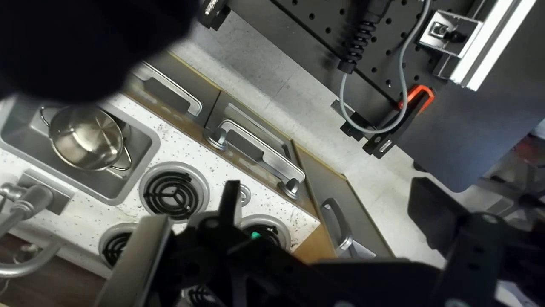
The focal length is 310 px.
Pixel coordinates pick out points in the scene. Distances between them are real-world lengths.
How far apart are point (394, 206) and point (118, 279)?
1.39 m

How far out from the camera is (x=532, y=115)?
42.9 centimetres

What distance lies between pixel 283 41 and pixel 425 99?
0.19 meters

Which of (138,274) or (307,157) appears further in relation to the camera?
(307,157)

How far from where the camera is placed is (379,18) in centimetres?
34.6

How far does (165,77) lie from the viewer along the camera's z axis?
66.6 centimetres

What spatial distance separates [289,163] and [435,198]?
2.047 ft

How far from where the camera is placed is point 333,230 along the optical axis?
0.69 metres

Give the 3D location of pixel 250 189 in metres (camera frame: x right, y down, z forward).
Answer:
(-0.042, 0.070, 0.620)

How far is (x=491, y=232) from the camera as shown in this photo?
0.318ft

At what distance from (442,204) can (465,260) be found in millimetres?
49

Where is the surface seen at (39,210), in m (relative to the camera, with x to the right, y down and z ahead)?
(-0.416, 0.102, 0.560)

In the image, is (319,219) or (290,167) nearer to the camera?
(319,219)

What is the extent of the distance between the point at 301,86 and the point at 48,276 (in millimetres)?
892

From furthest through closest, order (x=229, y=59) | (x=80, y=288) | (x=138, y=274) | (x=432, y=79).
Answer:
(x=229, y=59), (x=80, y=288), (x=432, y=79), (x=138, y=274)

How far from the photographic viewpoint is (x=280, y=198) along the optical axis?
24.79 inches

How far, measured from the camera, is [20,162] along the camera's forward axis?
0.57m

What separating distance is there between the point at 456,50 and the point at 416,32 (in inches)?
1.98

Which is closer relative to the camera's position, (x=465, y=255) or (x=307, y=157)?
(x=465, y=255)

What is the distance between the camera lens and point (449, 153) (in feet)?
1.46

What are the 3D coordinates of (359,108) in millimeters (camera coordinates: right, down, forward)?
(116, -61, 417)

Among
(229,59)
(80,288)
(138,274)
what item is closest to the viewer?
(138,274)

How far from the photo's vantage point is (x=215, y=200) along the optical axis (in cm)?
62.6
